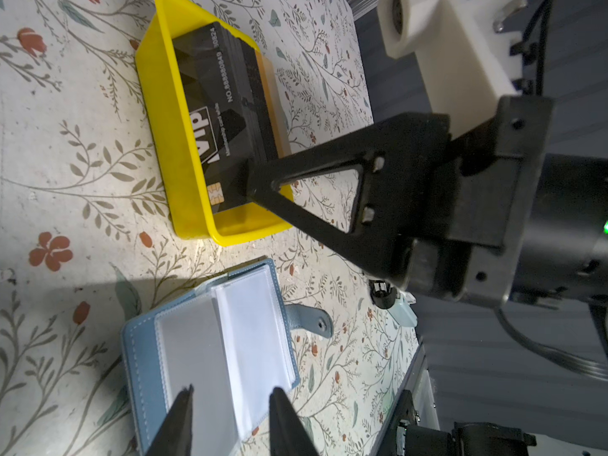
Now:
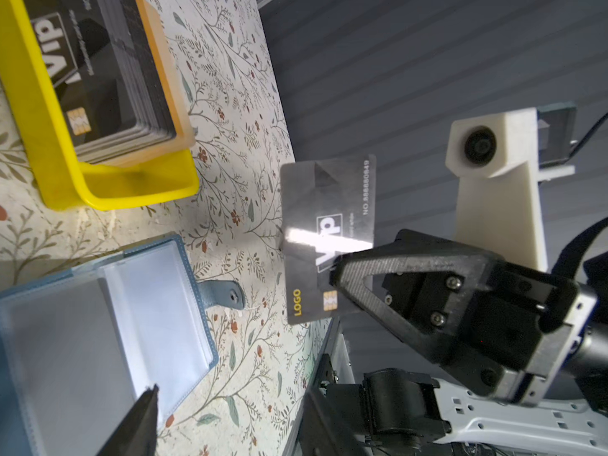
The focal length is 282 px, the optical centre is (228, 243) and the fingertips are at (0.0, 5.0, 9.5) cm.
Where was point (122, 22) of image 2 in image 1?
[246, 82]
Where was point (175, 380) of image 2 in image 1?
[263, 394]
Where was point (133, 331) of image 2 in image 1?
[233, 346]
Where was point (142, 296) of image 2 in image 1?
[242, 315]
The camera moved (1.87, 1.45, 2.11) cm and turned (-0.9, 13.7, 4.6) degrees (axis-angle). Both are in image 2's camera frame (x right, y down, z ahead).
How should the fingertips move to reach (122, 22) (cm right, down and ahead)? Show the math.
Match in image 1: (246, 82)
Lens distortion: small
Without the rotation = (246, 82) rotated by (0.9, -13.7, -4.6) degrees = (164, 75)
Parallax in y = 75 - 22 = 53 px
Pixels from centre = 75 - 243 = -168 px
Depth = (focal length * move down - pixels from centre * move ahead) / parallax = (282 * 1.45 - (-168) * 2.11) / 53 = (408.9 - (-354.48)) / 53 = 763.38 / 53 = 14.4 cm
Right of the camera ~ -5.4 cm
Down from the camera ~ -10.6 cm
From the fingertips = (right, down, depth) - fingertips = (-5.4, -10.6, 14.4) - (0.0, 5.0, 9.5) = (-5.4, -15.6, 4.9) cm
Between the fingers? no
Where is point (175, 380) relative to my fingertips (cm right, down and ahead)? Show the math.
Match in image 1: (263, 394)
Lens distortion: small
Without the rotation = (263, 394) rotated by (0.9, -13.7, -4.6) degrees = (207, 387)
Parallax in x = 207 - 175 = 32 px
Pixels from centre = 207 - 228 = -21 px
Depth = (focal length * move right - pixels from centre * move ahead) / parallax = (282 * 1.87 - (-21) * 2.11) / 32 = (527.34 - (-44.31)) / 32 = 571.65 / 32 = 17.9 cm
Right of the camera ~ -3.3 cm
Down from the camera ~ 8.1 cm
From the fingertips = (right, down, depth) - fingertips = (-3.3, 8.1, 17.9) - (0.0, 5.0, 9.5) = (-3.3, 3.1, 8.4) cm
Between the fingers? no
